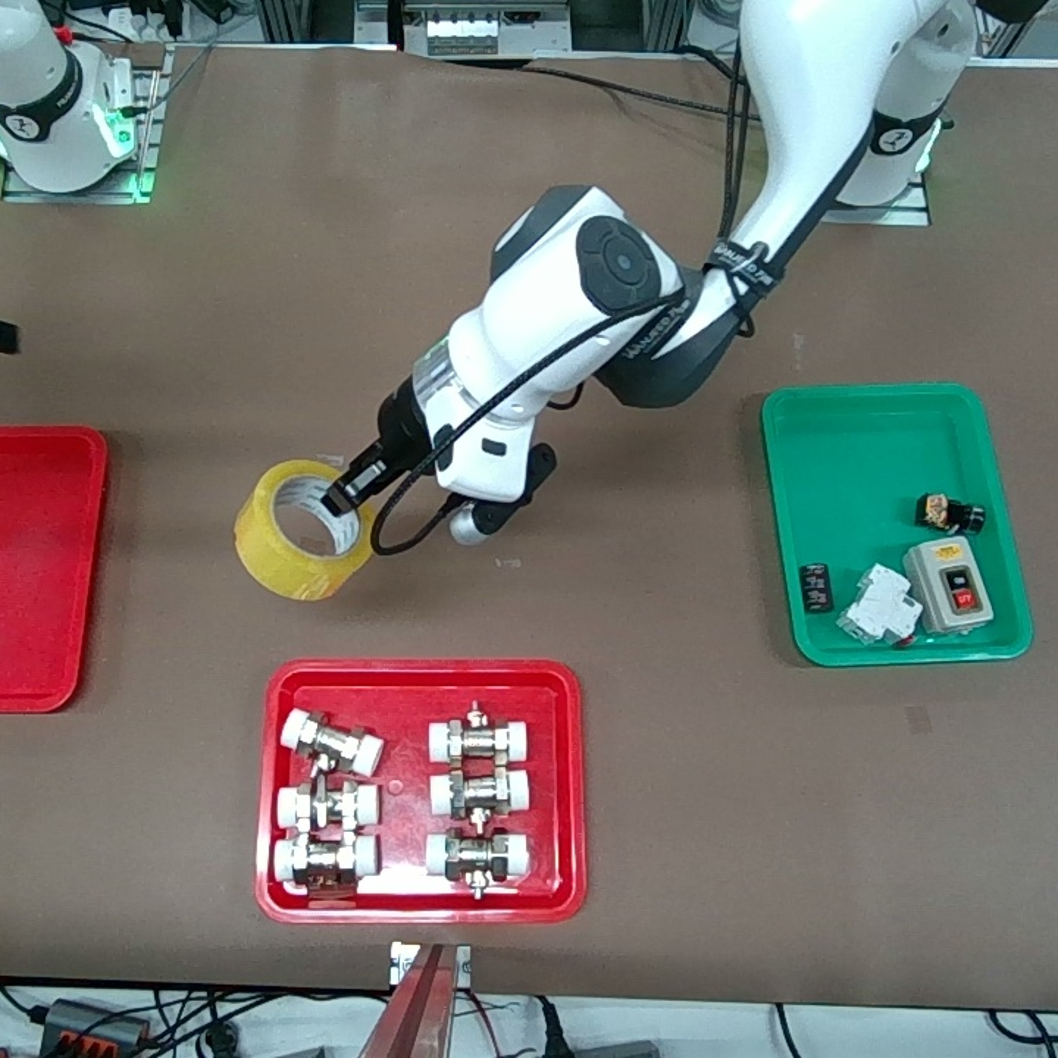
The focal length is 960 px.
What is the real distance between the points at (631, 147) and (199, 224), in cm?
58.4
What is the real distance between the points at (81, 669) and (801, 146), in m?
0.864
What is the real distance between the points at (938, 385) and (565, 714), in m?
0.602
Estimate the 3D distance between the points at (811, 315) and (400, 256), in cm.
52.6
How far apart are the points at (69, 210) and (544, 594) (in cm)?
80.4
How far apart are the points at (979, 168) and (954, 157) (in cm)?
3.5
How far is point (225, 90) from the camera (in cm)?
132.6
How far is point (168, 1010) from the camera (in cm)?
95.7
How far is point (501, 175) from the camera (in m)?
1.268
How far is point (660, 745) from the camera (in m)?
1.039
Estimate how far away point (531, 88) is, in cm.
130.7
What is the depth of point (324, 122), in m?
1.300
